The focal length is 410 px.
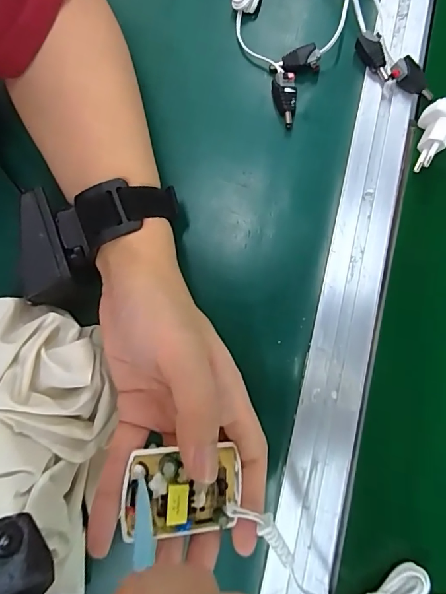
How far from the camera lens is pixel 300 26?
0.941 feet

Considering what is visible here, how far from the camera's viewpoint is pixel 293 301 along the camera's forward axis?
0.30 m

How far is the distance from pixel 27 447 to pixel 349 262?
0.23m

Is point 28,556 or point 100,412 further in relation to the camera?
point 100,412

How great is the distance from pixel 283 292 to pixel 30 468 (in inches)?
6.98

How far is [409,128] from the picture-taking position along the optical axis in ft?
0.94

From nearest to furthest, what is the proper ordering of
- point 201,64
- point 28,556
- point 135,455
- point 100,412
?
point 28,556 < point 135,455 < point 100,412 < point 201,64

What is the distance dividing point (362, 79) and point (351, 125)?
47 millimetres

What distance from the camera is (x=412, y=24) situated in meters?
0.28

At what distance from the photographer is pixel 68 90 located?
26.3 cm

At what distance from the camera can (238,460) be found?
10.17 inches

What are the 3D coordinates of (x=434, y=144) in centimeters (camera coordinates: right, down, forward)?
(14.8, -10.5, 25.4)

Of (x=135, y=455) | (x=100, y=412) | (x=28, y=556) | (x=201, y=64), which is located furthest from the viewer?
(x=201, y=64)

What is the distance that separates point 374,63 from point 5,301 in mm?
297

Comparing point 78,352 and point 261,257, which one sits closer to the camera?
point 78,352

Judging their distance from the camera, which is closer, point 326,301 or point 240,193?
point 326,301

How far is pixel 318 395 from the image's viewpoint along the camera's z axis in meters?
0.29

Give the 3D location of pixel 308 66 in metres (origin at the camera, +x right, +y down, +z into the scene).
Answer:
(0.066, -0.176, 0.276)

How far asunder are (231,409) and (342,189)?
0.539ft

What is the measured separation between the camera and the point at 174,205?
10.52 inches

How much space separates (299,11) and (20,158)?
0.25 metres

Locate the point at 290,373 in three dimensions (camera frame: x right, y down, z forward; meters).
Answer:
(0.048, 0.046, 0.295)

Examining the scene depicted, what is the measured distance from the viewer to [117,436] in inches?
10.08
